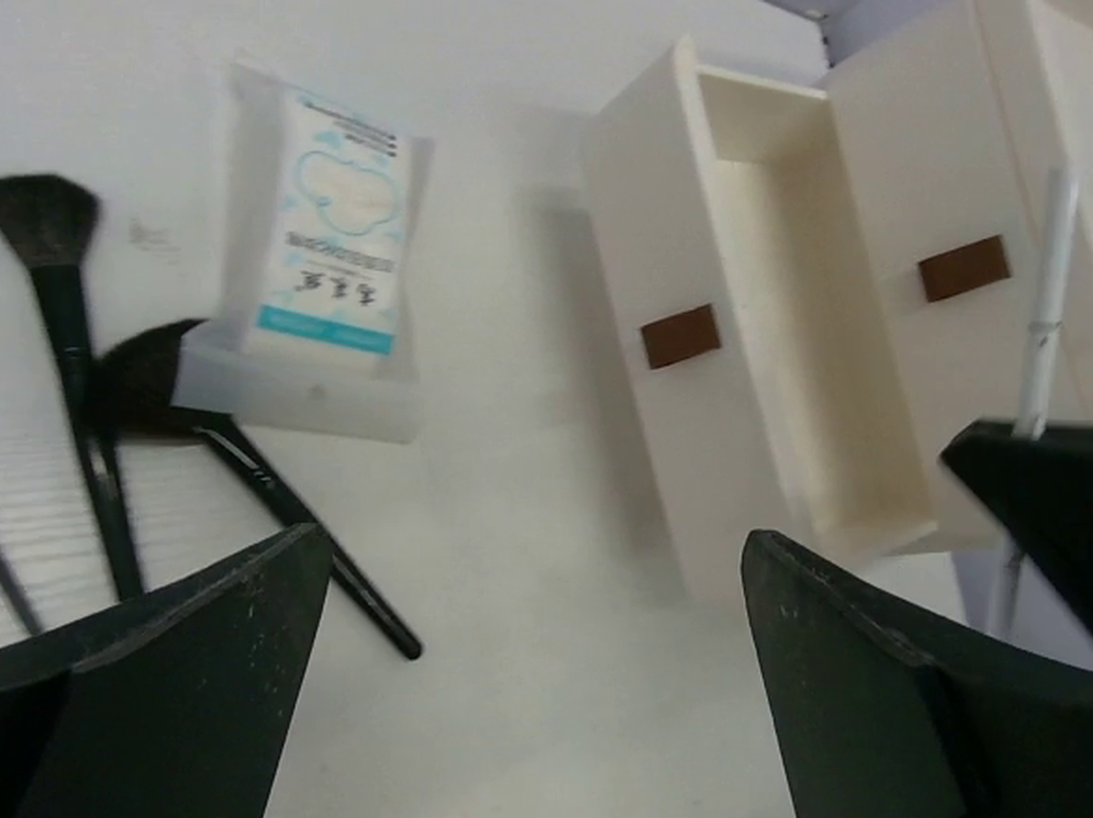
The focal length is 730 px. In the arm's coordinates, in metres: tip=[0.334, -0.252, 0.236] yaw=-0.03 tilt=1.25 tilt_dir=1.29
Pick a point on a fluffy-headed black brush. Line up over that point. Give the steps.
Fluffy-headed black brush: pixel (43, 213)
Going straight down, the gripper lands at: (251, 609)
Gap right in the image ≈ -0.101 m
Gap up in the image ≈ 0.146 m
Image right, in the arm's axes = (cos(yaw), sin(yaw)) = (cos(-0.03), sin(-0.03)) = (1.000, -0.030)
Image up, in the arm's axes = (-sin(yaw), cos(yaw)) = (0.030, 1.000)
Move = gap right * image right + gap up * image up = -0.101 * (1.000, -0.030) + 0.146 * (0.030, 1.000) = (-0.097, 0.149) m
New position = tip + move = (0.334, -0.252) + (-0.097, 0.149) = (0.237, -0.103) m
Length of the move = sqrt((-0.097)^2 + 0.149^2) = 0.178 m
Lined up already (within 0.02 m)? 0.178 >= 0.02, so no
